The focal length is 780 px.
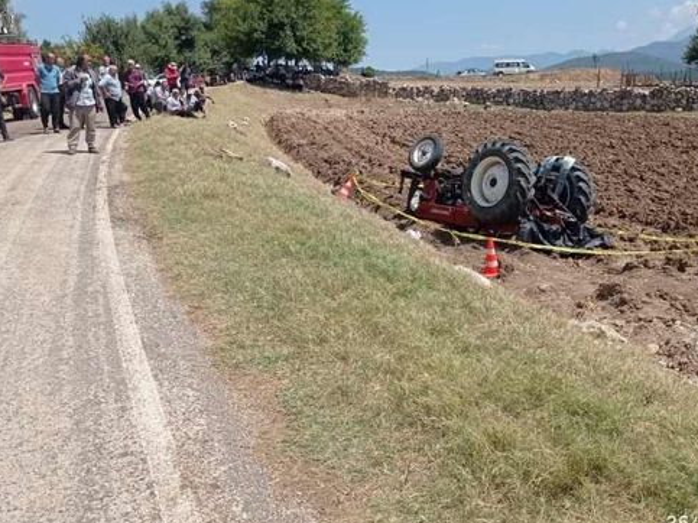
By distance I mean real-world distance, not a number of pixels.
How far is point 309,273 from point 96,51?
57.4 metres

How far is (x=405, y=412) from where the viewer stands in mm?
4028

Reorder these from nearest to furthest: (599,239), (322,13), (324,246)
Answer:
1. (324,246)
2. (599,239)
3. (322,13)

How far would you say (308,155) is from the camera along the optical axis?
62.6 ft

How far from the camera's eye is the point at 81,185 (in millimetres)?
10810

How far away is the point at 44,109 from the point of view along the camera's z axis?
1725cm

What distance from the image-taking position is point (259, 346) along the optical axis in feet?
16.6

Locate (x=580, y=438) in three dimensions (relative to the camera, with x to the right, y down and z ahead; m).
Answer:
(1.08, 0.83, 3.66)

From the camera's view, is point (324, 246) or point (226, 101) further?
point (226, 101)

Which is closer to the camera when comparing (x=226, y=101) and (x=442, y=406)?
(x=442, y=406)

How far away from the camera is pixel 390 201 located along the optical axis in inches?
544

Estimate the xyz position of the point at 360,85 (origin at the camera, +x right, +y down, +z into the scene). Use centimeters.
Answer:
(68, -1036, 4604)

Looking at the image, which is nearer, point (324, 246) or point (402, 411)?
point (402, 411)

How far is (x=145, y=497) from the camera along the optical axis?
346cm

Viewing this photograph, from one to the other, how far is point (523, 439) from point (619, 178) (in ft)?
41.2

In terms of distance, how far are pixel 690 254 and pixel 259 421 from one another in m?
7.36

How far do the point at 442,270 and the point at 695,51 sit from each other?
46892 millimetres

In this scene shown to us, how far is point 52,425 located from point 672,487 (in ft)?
9.97

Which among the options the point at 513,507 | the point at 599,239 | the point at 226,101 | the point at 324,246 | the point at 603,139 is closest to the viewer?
the point at 513,507

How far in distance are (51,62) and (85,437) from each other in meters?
14.0

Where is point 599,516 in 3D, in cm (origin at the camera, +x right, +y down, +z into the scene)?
(99, 101, 311)

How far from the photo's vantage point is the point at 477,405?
404 cm

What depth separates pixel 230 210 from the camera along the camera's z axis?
8.58 m
